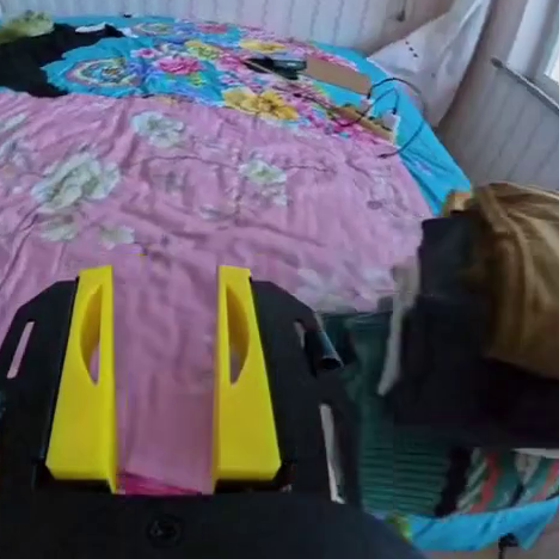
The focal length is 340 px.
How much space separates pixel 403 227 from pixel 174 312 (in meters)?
0.563

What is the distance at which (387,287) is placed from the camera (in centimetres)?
61.8

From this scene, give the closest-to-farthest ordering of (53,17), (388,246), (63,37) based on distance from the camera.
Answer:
1. (388,246)
2. (63,37)
3. (53,17)

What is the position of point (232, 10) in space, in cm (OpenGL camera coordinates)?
(-14.6, 155.0, -157.8)

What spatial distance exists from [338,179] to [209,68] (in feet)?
2.357

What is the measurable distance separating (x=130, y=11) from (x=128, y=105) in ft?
4.497

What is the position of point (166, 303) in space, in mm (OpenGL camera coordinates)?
(-159, -36, -460)

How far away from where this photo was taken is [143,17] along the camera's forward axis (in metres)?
1.464

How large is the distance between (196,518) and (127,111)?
92.3 cm

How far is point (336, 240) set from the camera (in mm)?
674

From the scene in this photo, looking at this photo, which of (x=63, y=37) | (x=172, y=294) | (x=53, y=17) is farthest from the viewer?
(x=53, y=17)

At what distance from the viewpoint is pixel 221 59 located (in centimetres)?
119.0

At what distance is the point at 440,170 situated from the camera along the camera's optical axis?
3.444ft

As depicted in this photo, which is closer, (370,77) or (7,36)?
(7,36)

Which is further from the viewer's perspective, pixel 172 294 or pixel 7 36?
pixel 7 36

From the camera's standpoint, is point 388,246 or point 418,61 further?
point 418,61

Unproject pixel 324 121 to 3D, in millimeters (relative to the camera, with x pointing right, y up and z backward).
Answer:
(168, 495, -1030)

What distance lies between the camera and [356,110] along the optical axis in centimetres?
113.0

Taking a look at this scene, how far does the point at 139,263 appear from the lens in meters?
0.485

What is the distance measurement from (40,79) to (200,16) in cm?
122.8

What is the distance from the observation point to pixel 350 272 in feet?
2.087

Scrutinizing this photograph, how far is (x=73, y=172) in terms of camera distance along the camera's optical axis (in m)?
0.570

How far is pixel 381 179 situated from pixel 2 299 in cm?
89.1
